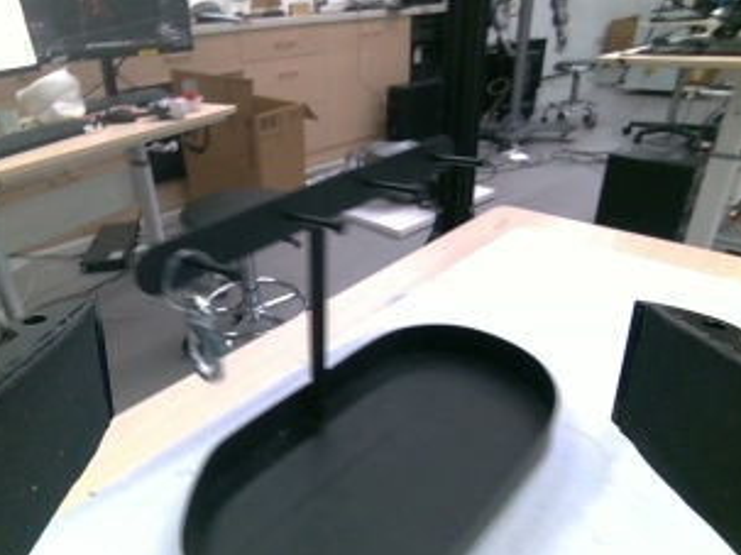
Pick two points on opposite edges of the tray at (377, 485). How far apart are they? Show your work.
True size ≈ 21.0 cm
Opposite edges: (213, 454), (541, 454)
Size in pixels = 541 - 213 = 328 px
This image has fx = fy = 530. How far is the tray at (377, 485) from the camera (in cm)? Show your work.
Distance from the camera = focal length × true size / size in pixels = 530 × 21.0 / 328 = 33.9 cm
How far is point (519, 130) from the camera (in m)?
3.704
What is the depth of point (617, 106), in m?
4.506
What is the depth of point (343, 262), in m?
2.133
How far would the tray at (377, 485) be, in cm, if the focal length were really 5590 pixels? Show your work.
Distance from the camera = focal length × true size / size in pixels = 5590 × 21.0 / 328 = 357.9 cm
